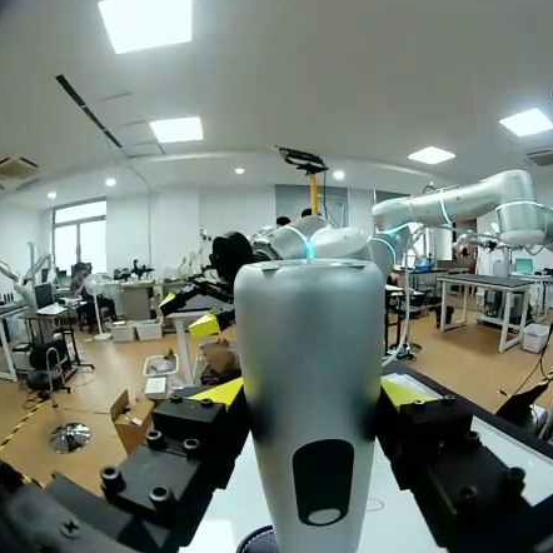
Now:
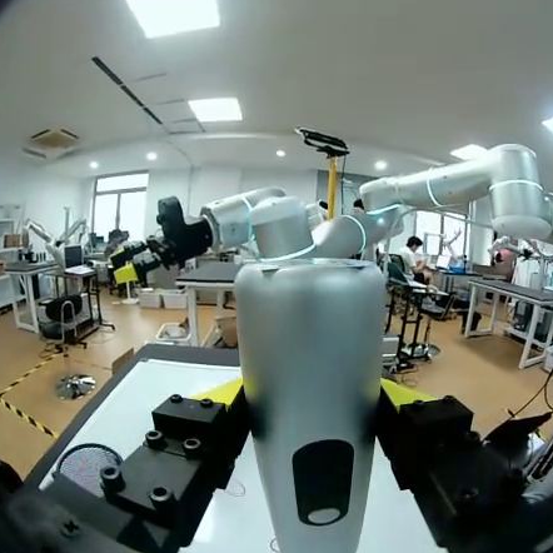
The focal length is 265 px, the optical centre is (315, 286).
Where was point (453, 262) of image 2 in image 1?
[418, 261]
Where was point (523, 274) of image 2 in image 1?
[486, 264]
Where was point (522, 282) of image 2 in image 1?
[486, 271]
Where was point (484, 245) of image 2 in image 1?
[445, 241]
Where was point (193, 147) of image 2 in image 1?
[152, 170]
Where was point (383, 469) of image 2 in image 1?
hidden
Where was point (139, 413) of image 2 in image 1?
hidden
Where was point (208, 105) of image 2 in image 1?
[169, 126]
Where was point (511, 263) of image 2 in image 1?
[473, 254]
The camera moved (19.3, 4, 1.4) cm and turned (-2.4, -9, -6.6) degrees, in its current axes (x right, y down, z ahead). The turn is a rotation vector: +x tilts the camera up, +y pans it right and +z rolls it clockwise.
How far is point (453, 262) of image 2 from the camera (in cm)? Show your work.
In image 1: (418, 261)
Lens distortion: too large to triangulate
Depth: about 412.0 cm
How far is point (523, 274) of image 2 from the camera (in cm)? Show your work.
In image 1: (486, 264)
Lens distortion: too large to triangulate
Depth: about 457.7 cm
